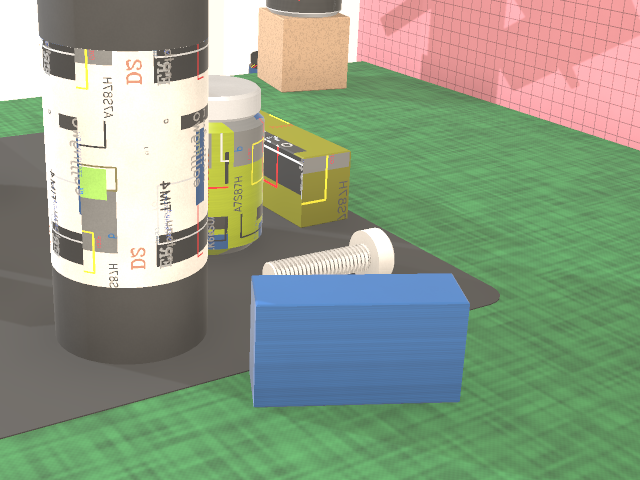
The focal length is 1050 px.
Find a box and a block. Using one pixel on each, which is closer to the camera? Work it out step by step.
Box: pixel (303, 51), depth ~ 101.0 cm
Block: pixel (356, 339), depth ~ 46.3 cm
Depths: 46.3 < 101.0
Closer to the camera: block
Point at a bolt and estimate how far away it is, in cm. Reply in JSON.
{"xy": [351, 259], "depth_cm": 58.6}
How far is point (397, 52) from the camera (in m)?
1.118
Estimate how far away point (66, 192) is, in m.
0.477
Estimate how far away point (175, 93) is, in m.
0.463
